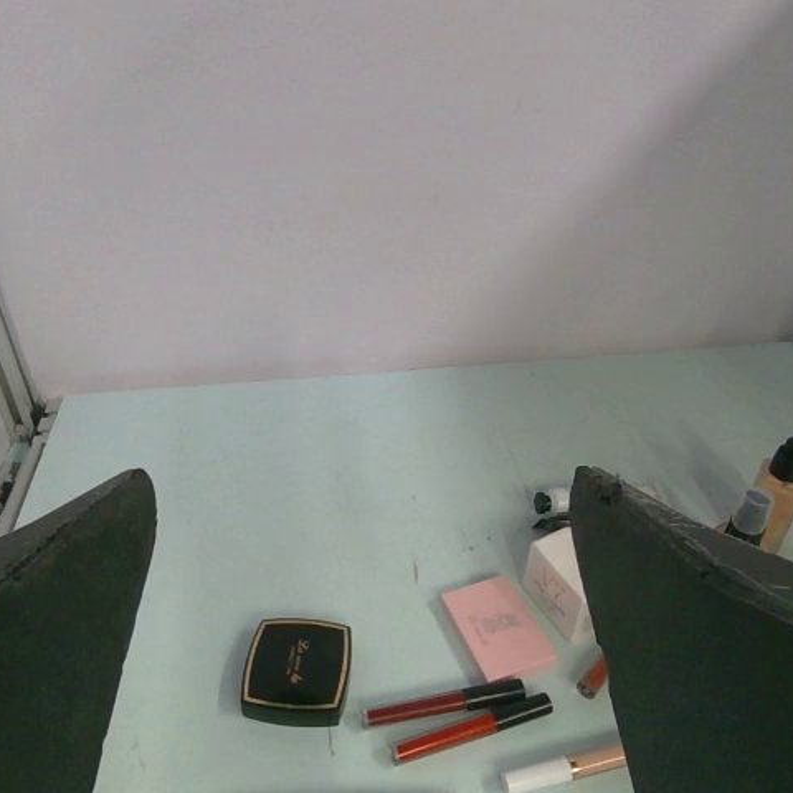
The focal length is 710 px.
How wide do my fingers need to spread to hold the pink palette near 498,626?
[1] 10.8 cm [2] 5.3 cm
[2]
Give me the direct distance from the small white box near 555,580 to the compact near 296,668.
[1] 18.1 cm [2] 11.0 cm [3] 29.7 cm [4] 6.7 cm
[1]
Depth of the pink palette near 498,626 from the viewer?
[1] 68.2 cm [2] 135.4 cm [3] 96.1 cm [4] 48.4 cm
[4]
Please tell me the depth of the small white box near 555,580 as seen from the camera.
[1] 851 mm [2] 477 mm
[2]
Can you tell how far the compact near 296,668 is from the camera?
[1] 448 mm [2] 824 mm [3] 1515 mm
[1]
